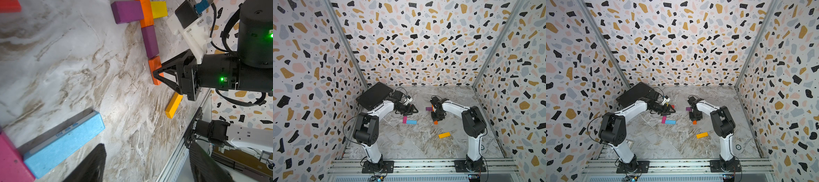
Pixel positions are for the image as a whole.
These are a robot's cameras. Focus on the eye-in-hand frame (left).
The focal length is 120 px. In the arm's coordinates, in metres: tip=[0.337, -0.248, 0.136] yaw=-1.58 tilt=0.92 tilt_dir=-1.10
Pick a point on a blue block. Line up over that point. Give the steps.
Blue block: pixel (64, 141)
Where the gripper would land: (88, 115)
Gap right in the image ≈ -0.032 m
Gap up in the image ≈ -0.020 m
Image right, in the arm's axes = (cos(yaw), sin(yaw)) = (cos(-1.58), sin(-1.58)) = (-0.009, -1.000)
Image up, in the arm's axes = (-sin(yaw), cos(yaw)) = (1.000, -0.009)
Move = gap right * image right + gap up * image up = -0.032 * (-0.009, -1.000) + (-0.020) * (1.000, -0.009) = (-0.020, 0.032) m
Goal = tip + move = (0.337, -0.248) + (-0.020, 0.032) = (0.317, -0.216) m
Length of the move = sqrt((-0.020)^2 + 0.032^2) = 0.038 m
Lined up before moving (within 0.02 m)? 0.038 >= 0.02, so no
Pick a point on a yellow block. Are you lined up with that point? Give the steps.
Yellow block: pixel (159, 9)
Where the gripper would land: (88, 115)
Gap right in the image ≈ 0.157 m
Gap up in the image ≈ 0.188 m
Image right, in the arm's axes = (cos(yaw), sin(yaw)) = (cos(-1.58), sin(-1.58)) = (-0.009, -1.000)
Image up, in the arm's axes = (-sin(yaw), cos(yaw)) = (1.000, -0.009)
Move = gap right * image right + gap up * image up = 0.157 * (-0.009, -1.000) + 0.188 * (1.000, -0.009) = (0.187, -0.159) m
Goal = tip + move = (0.337, -0.248) + (0.187, -0.159) = (0.524, -0.407) m
Length of the move = sqrt(0.187^2 + (-0.159)^2) = 0.245 m
Lined up (within 0.02 m)? 0.245 >= 0.02, so no
